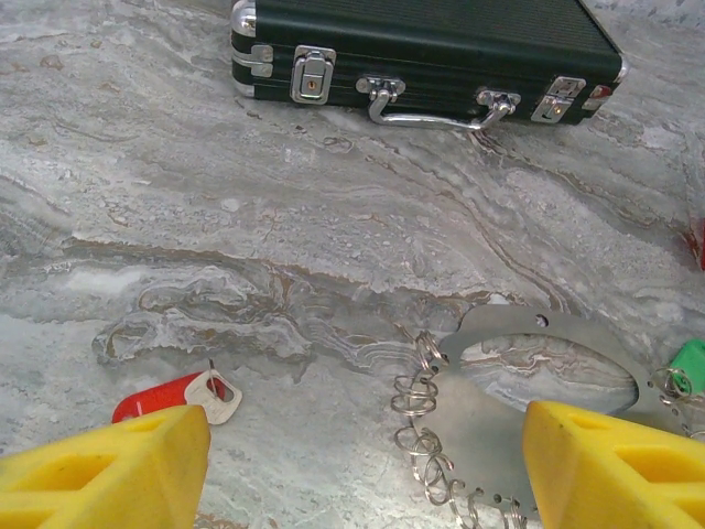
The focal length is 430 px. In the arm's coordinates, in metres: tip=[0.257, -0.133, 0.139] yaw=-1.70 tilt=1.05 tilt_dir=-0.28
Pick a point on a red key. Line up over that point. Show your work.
Red key: at (165, 396)
Spot straight below the gripper: (296, 490)
Offset right in the picture ≈ -0.064 m
Offset up in the picture ≈ 0.037 m
Picture right, in the arm's axes = (cos(yaw), sin(yaw)) = (cos(-1.70), sin(-1.70)) = (-0.129, -0.992)
Picture up, in the arm's axes = (-sin(yaw), cos(yaw)) = (0.992, -0.129)
Move = offset right * picture right + offset up * picture up = -0.064 * (-0.129, -0.992) + 0.037 * (0.992, -0.129) = (0.045, 0.059) m
New position = tip + move = (0.257, -0.133) + (0.045, 0.059) = (0.302, -0.074) m
Distance to move = sqrt(0.045^2 + 0.059^2) = 0.074 m
Lined up already (within 0.02 m)? 0.074 >= 0.02, so no
